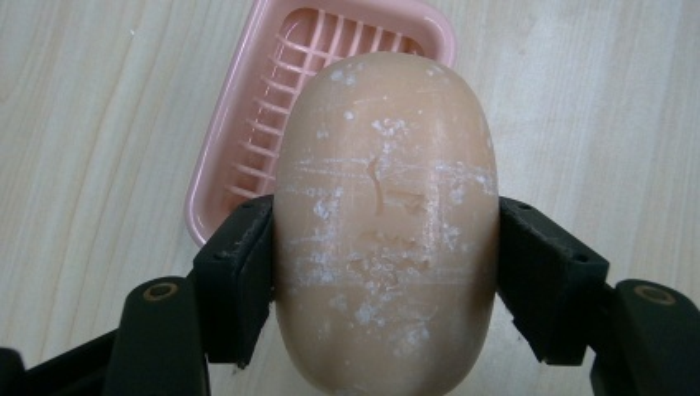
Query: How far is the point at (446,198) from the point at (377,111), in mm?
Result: Looks like 23 mm.
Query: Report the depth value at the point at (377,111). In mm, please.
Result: About 75 mm.
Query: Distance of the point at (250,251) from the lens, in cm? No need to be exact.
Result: I'd estimate 7 cm.
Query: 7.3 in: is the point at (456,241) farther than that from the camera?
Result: nope
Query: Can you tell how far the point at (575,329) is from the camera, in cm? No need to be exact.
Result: Close to 7 cm.
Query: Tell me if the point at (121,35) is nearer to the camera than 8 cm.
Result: nope
